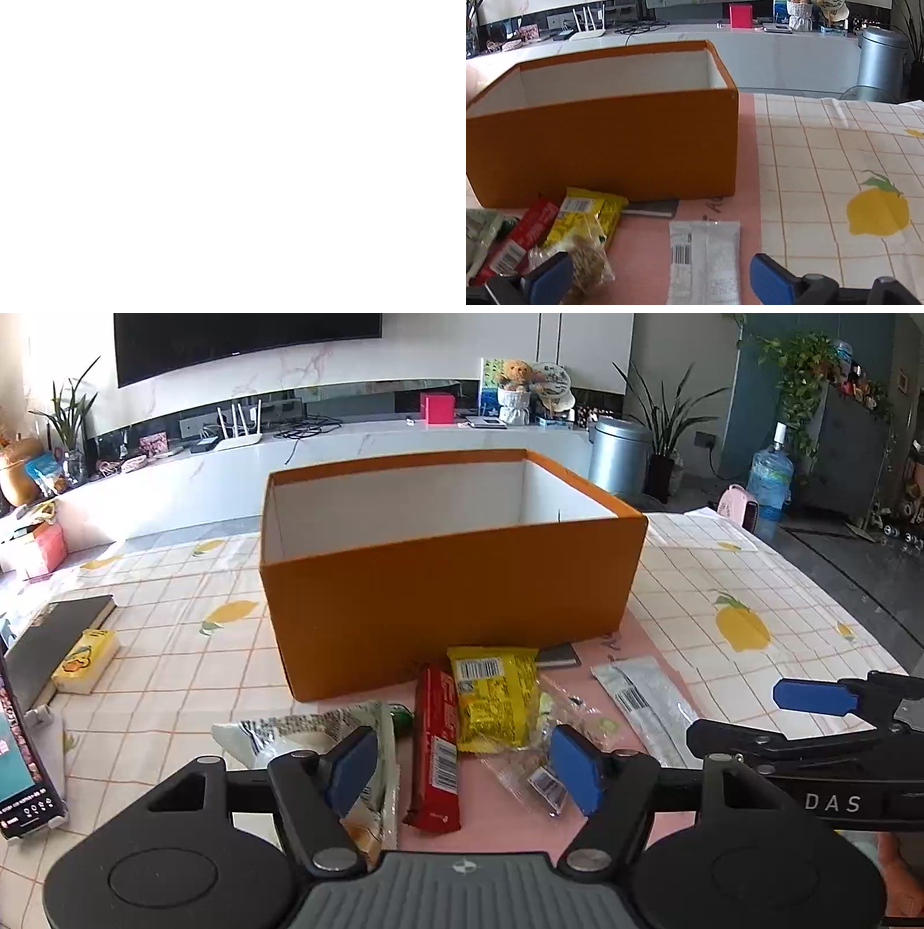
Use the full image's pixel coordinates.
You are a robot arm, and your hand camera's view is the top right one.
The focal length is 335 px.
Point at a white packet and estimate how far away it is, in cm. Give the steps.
Position in the image: (704, 275)
Opposite edges: (669, 281), (739, 281)
Size in pixels = 739 - 669 = 70 px
True size ~ 5.3 cm
Depth = focal length * true size / size in pixels = 335 * 5.3 / 70 = 25.4 cm
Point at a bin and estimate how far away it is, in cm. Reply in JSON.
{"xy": [882, 61], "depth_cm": 122.1}
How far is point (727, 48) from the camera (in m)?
1.56
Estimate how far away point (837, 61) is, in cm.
147.8
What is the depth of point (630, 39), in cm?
161.1
